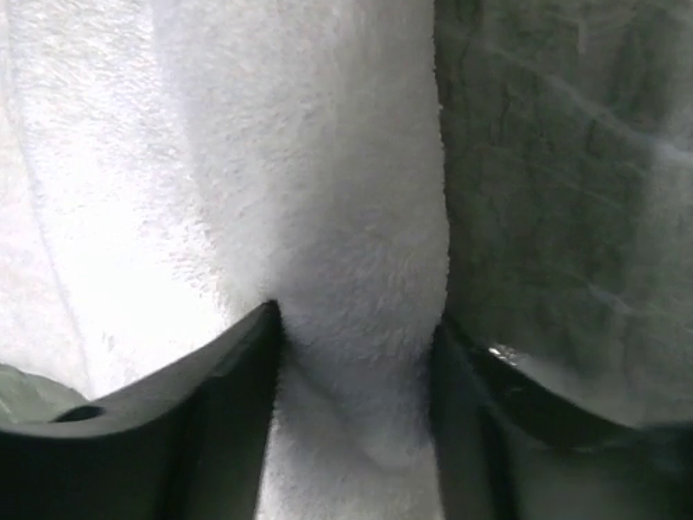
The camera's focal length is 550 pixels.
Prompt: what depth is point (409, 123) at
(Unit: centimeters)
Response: 11.8 cm.

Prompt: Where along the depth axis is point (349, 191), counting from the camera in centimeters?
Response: 12.2 cm.

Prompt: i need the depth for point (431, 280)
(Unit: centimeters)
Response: 13.1 cm.

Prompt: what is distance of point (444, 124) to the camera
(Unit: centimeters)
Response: 13.3 cm.

